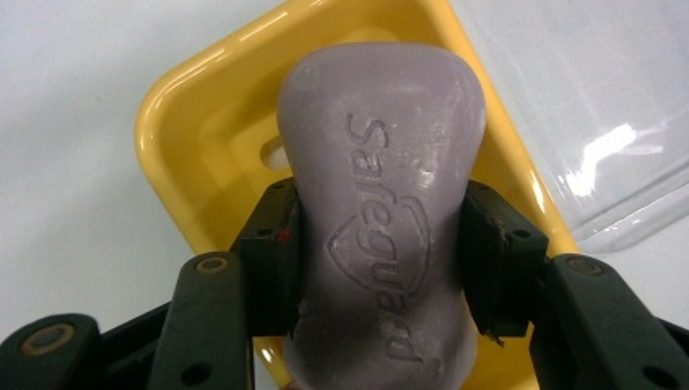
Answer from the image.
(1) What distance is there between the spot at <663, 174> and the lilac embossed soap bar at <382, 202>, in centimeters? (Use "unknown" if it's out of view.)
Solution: 12.6 cm
